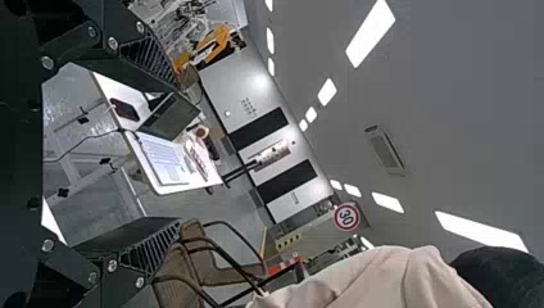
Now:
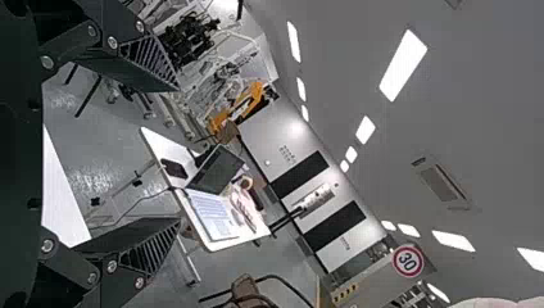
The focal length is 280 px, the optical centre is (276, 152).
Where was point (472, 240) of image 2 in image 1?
[403, 203]
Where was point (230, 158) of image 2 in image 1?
[186, 106]
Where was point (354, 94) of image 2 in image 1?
[321, 54]
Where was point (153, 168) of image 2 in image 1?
[101, 107]
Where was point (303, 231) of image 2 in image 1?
[256, 184]
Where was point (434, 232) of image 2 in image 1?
[373, 194]
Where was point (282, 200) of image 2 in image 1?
[239, 153]
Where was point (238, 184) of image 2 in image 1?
[193, 132]
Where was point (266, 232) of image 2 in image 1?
[217, 181]
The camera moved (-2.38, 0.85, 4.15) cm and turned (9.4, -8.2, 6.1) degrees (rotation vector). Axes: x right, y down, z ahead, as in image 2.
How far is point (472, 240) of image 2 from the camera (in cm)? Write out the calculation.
In image 1: (403, 203)
Lens distortion: small
Corrected for the turn = (403, 203) rotated by (-9.4, 8.2, -6.1) degrees = (470, 241)
Shift in x = 470 - 472 = -2 px, too small to triangulate
Depth by eye ≈ 405.9 cm
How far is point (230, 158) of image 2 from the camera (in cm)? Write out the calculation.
In image 1: (186, 106)
Lens distortion: small
Corrected for the turn = (186, 106) rotated by (-9.4, 8.2, -6.1) degrees = (228, 160)
Shift in x = 228 - 230 = -2 px, too small to triangulate
Depth by eye ≈ 128.8 cm
